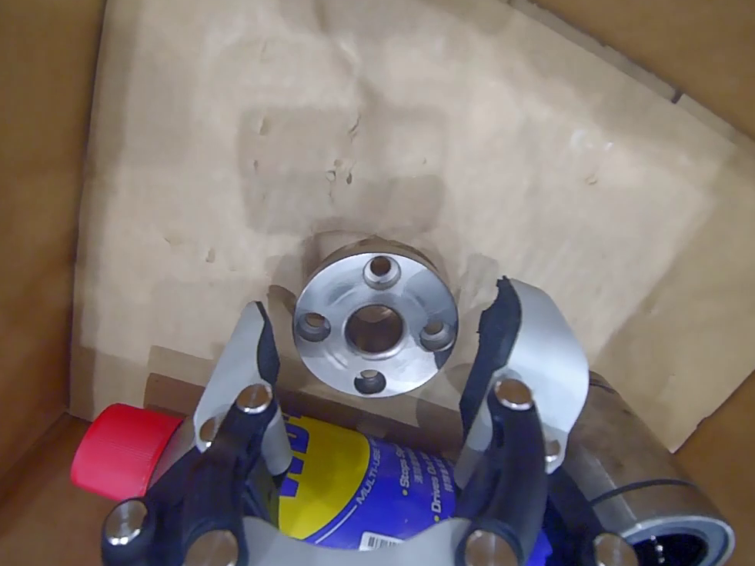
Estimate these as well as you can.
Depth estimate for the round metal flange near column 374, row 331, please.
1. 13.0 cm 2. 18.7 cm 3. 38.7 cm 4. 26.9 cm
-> 1. 13.0 cm
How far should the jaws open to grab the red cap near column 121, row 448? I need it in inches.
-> 1.1 in
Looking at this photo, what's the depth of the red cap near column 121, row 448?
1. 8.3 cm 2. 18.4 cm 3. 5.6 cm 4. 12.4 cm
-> 4. 12.4 cm
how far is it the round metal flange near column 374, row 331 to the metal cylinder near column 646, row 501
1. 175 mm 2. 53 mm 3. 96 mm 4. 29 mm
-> 3. 96 mm
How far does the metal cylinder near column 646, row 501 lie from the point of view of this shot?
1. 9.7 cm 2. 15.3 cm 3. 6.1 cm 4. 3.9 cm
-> 1. 9.7 cm
